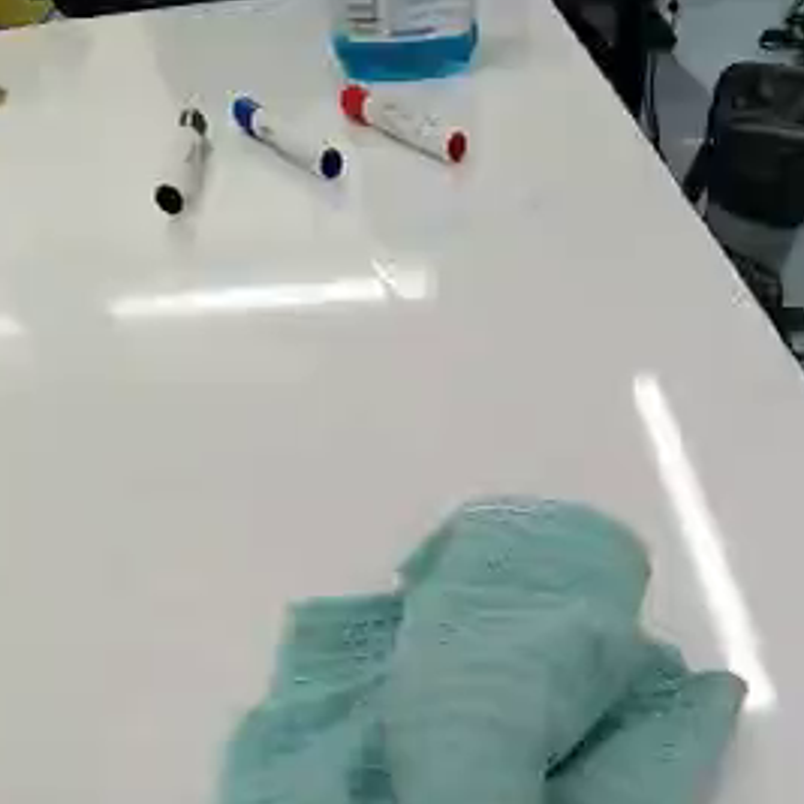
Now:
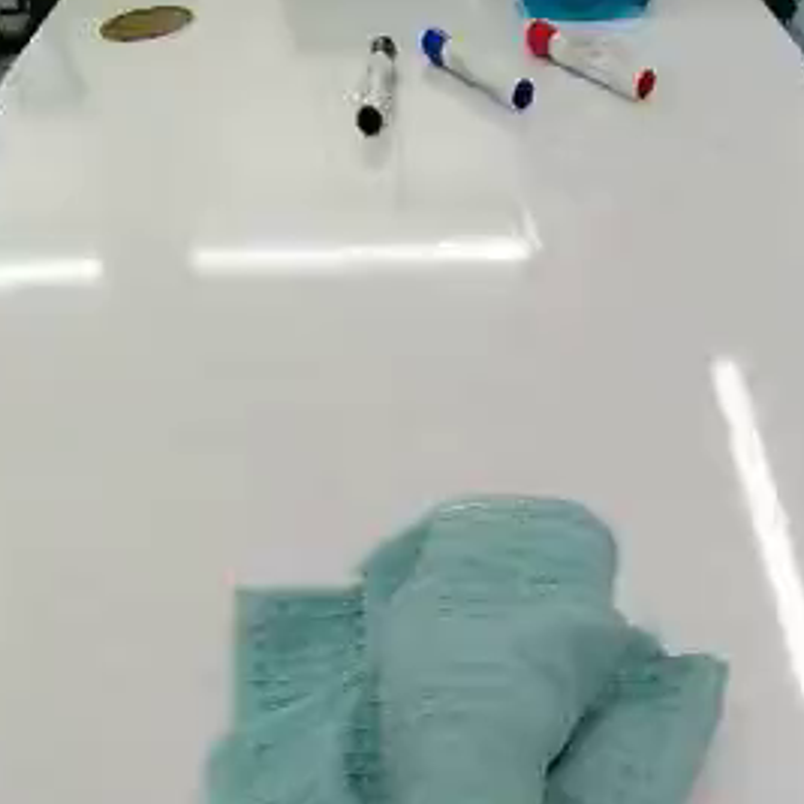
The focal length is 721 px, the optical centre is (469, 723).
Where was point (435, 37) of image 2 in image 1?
[245, 107]
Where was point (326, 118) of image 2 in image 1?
[130, 197]
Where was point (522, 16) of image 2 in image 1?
[338, 78]
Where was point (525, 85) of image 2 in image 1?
[332, 154]
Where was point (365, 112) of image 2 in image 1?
[163, 192]
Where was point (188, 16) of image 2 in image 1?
[1, 94]
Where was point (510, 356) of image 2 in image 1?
[298, 450]
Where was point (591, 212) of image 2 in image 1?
[396, 284]
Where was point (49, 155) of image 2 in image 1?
out of view
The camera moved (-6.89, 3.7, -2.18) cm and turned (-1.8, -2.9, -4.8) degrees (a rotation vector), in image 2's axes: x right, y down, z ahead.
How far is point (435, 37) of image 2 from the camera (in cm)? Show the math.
In image 1: (245, 107)
Lens distortion: too large to triangulate
Depth by eye ≈ 50.4 cm
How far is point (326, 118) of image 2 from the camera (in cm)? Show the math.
In image 1: (130, 197)
Lens distortion: too large to triangulate
Depth by eye ≈ 47.3 cm
